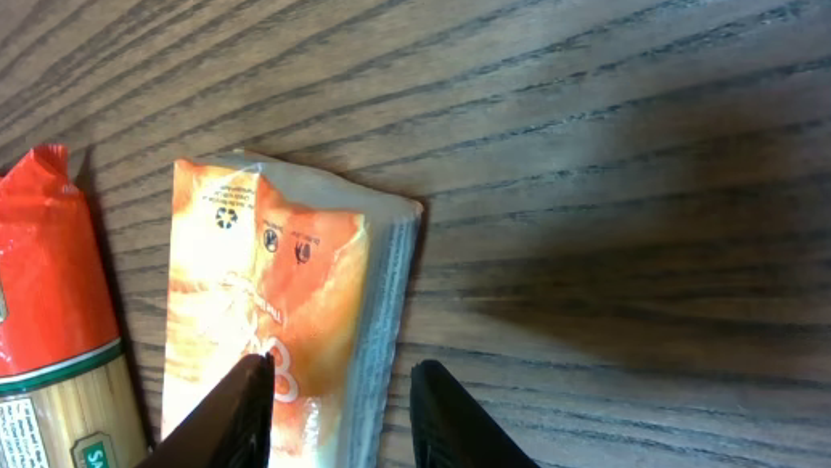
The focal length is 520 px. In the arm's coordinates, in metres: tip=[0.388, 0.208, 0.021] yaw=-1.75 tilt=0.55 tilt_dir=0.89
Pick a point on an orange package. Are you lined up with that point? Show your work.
Orange package: pixel (288, 261)
Where the gripper would land: (363, 363)
Offset right in the picture: about -0.015 m
Offset up in the picture: about 0.020 m
Picture right, in the arm's axes = (cos(yaw), sin(yaw)) = (cos(-1.75), sin(-1.75)) = (-0.178, -0.984)
Picture up, in the arm's axes = (-sin(yaw), cos(yaw)) = (0.984, -0.178)
Move = offset right * picture right + offset up * picture up = -0.015 * (-0.178, -0.984) + 0.020 * (0.984, -0.178) = (0.022, 0.011) m
Target = tip + move = (0.388, 0.208) + (0.022, 0.011) = (0.410, 0.219) m
Length of the move = sqrt(0.022^2 + 0.011^2) = 0.025 m
Lined up (within 0.02 m)? 0.025 >= 0.02, so no
